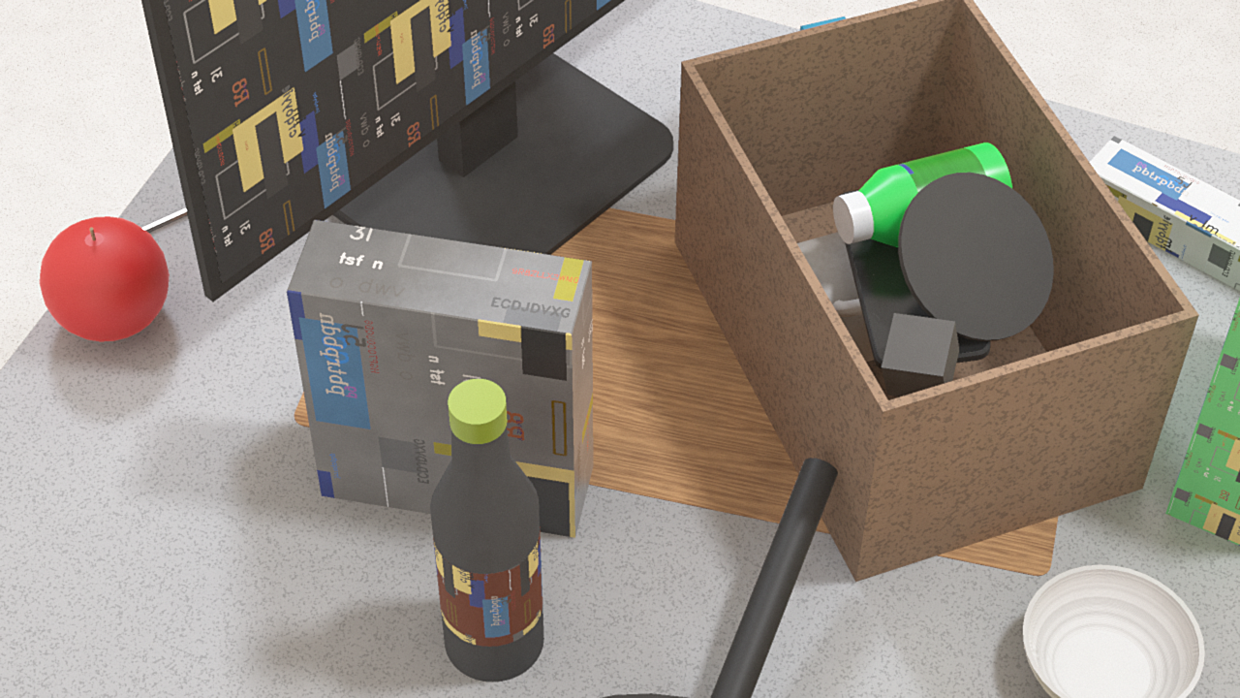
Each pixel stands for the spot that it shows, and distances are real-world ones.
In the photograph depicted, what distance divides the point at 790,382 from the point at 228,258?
35.8 centimetres

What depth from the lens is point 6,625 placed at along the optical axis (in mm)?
1316

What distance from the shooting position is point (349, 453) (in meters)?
1.33

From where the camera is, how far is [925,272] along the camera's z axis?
1.30 m

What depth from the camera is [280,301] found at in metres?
1.48

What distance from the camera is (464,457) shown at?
1.15 meters

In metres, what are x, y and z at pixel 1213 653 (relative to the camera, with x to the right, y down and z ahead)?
(0.355, 0.183, 1.308)

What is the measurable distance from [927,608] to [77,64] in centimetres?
176.6

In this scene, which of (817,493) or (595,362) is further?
(595,362)

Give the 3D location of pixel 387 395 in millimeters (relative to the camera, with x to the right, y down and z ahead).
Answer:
(-136, 27, 1281)

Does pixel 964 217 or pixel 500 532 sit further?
pixel 964 217

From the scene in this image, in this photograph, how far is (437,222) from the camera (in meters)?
1.51

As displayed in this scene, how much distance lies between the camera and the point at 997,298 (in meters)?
1.31

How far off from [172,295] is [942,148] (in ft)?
1.77

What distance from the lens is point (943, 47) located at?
1458 mm

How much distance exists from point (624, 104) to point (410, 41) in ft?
0.80

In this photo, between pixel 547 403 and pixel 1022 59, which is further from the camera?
pixel 1022 59
